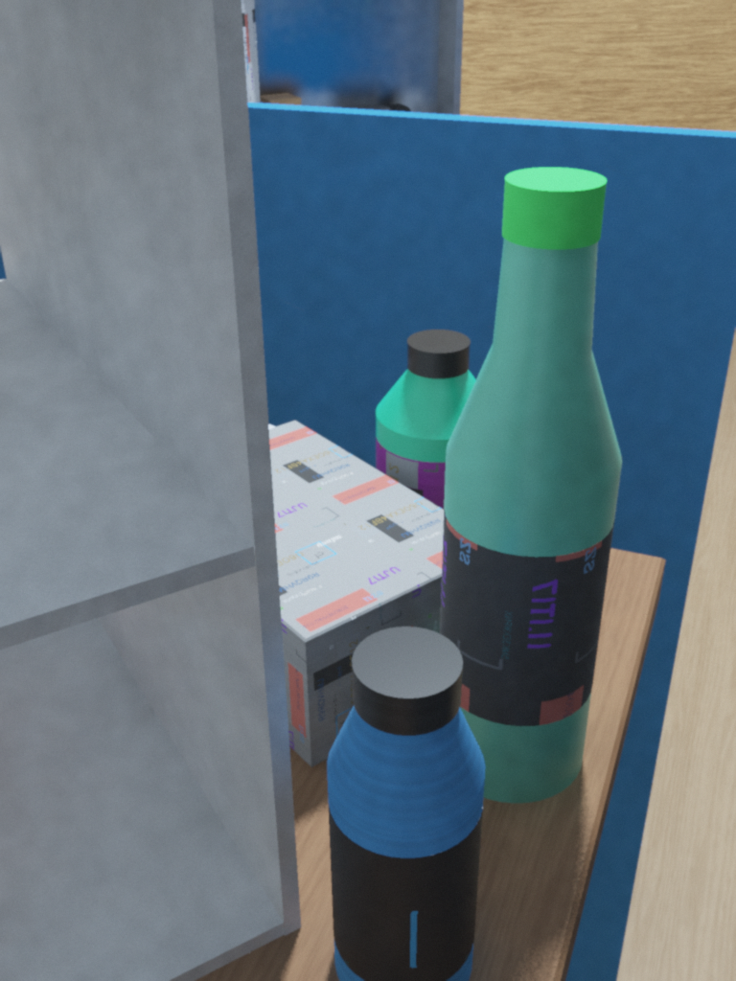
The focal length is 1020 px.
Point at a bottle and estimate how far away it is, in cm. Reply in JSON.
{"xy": [405, 814], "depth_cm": 27.4}
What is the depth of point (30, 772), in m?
0.40
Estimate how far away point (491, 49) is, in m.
3.57
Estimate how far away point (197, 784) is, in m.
0.40
